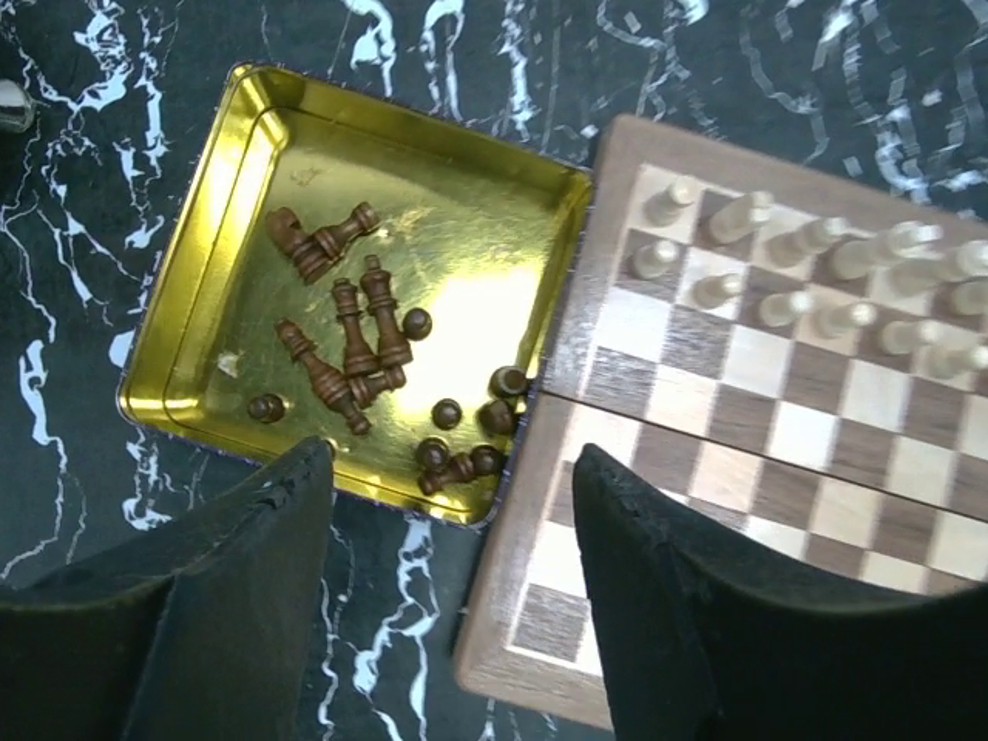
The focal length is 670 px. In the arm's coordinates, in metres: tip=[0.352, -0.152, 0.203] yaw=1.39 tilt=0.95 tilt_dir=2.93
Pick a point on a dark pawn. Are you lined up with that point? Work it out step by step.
Dark pawn: at (446, 412)
Where the gripper would land if lowered vertically: (438, 439)
Error right in the image ≈ 0.004 m
Error up in the image ≈ 0.013 m
Image right, in the arm's axes = (cos(yaw), sin(yaw)) = (cos(1.39), sin(1.39)) = (0.180, 0.984)
Image up, in the arm's axes = (-sin(yaw), cos(yaw)) = (-0.984, 0.180)
Move = error right × image right + error up × image up = 0.004 × (0.180, 0.984) + 0.013 × (-0.984, 0.180) = (-0.012, 0.006) m
New position = tip + move = (0.352, -0.152) + (-0.012, 0.006) = (0.340, -0.146) m
Length of the move = √((-0.012)² + 0.006²) = 0.013 m
Lined up (within 0.02 m)? 0.013 < 0.02, so yes
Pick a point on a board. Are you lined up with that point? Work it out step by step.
Board: at (928, 482)
Where the gripper would land if lowered vertically: (438, 439)
Error right in the image ≈ 0.236 m
Error up in the image ≈ -0.020 m
Image right, in the arm's axes = (cos(yaw), sin(yaw)) = (cos(1.39), sin(1.39)) = (0.180, 0.984)
Image up, in the arm's axes = (-sin(yaw), cos(yaw)) = (-0.984, 0.180)
Move = error right × image right + error up × image up = 0.236 × (0.180, 0.984) + (-0.020) × (-0.984, 0.180) = (0.062, 0.229) m
New position = tip + move = (0.352, -0.152) + (0.062, 0.229) = (0.414, 0.077) m
Length of the move = √(0.062² + 0.229²) = 0.237 m
Lined up (within 0.02 m)? 0.237 ≥ 0.02, so no
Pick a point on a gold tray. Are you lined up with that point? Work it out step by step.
Gold tray: at (315, 147)
Where the gripper would land if lowered vertically: (438, 439)
Error right in the image ≈ -0.063 m
Error up in the image ≈ 0.146 m
Image right, in the arm's axes = (cos(yaw), sin(yaw)) = (cos(1.39), sin(1.39)) = (0.180, 0.984)
Image up, in the arm's axes = (-sin(yaw), cos(yaw)) = (-0.984, 0.180)
Move = error right × image right + error up × image up = -0.063 × (0.180, 0.984) + 0.146 × (-0.984, 0.180) = (-0.155, -0.036) m
New position = tip + move = (0.352, -0.152) + (-0.155, -0.036) = (0.197, -0.188) m
Length of the move = √((-0.155)² + (-0.036)²) = 0.159 m
Lined up (within 0.02 m)? 0.159 ≥ 0.02, so no
